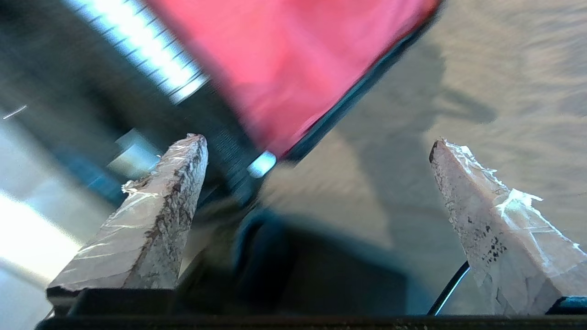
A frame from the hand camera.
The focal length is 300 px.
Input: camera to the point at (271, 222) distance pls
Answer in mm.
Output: 468 mm.
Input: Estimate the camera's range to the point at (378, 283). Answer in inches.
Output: 16.7 in.
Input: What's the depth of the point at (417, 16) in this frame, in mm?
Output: 207 mm.
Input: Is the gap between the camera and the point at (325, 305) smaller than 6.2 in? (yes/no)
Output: No.
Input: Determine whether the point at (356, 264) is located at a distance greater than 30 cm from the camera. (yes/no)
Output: Yes.
